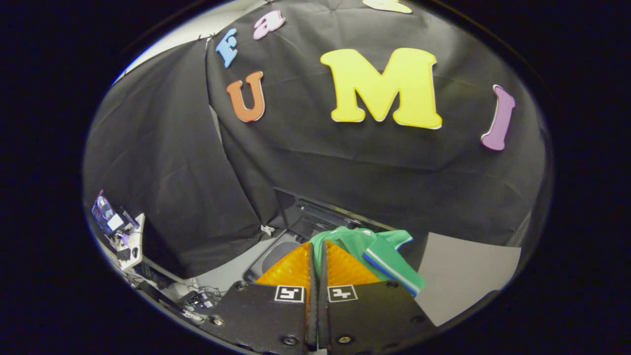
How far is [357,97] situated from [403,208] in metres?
0.531

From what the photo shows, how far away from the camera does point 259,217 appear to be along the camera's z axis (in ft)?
4.463

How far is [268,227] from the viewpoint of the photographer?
1383 mm

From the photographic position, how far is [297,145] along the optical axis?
70.4cm

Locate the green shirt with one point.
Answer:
(379, 251)

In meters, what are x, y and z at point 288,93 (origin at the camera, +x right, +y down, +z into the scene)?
(-0.131, -0.408, 0.549)

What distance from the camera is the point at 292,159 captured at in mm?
779

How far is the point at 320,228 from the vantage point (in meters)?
0.404

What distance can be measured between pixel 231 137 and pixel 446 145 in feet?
3.857

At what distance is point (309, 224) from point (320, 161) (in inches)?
14.18

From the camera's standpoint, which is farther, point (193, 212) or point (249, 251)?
point (249, 251)

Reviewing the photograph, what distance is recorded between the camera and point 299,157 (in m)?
0.741

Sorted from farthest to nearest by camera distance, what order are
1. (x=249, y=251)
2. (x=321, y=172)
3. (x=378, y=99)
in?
(x=249, y=251), (x=321, y=172), (x=378, y=99)

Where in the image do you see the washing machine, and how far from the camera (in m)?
[276,254], 0.497 m

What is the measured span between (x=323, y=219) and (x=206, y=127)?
1.014 meters

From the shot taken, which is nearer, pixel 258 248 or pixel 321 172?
pixel 321 172

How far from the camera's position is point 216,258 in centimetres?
111.3

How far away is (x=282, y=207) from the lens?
0.462 m

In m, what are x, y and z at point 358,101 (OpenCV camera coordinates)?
(0.124, -0.290, 0.439)

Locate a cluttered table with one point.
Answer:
[121,231]
